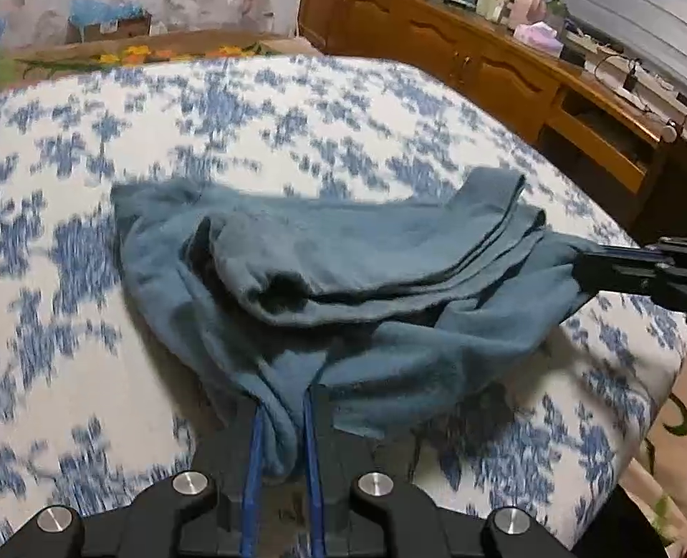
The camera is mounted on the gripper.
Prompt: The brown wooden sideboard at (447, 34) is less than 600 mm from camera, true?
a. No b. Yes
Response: a.

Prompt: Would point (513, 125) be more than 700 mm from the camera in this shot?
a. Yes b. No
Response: a.

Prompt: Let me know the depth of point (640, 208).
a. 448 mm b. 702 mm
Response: b.

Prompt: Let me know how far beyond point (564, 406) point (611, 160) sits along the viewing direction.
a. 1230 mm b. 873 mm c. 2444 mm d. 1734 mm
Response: b.

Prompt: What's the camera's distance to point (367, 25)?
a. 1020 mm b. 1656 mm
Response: b.

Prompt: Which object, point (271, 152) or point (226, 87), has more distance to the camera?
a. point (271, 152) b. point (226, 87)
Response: b.

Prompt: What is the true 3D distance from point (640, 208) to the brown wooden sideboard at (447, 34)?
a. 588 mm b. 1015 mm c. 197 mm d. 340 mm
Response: b.

